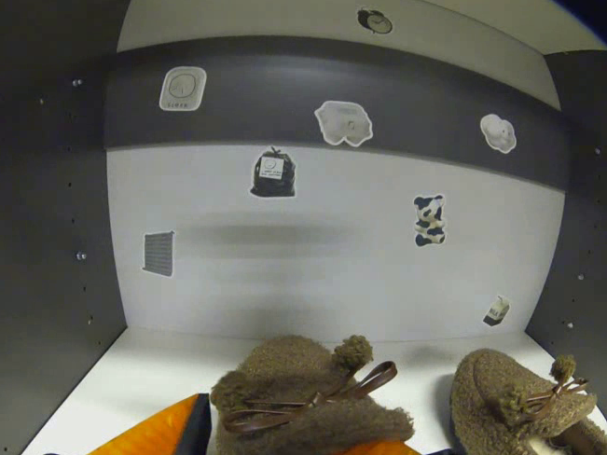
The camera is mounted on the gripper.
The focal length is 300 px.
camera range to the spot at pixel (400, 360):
25.7 cm
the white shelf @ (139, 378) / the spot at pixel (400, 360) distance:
24.1 cm
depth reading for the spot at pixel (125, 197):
23.2 cm
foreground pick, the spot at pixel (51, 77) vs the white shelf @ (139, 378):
The spot at pixel (51, 77)
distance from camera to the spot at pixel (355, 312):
28.5 cm
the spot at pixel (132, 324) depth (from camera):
25.7 cm
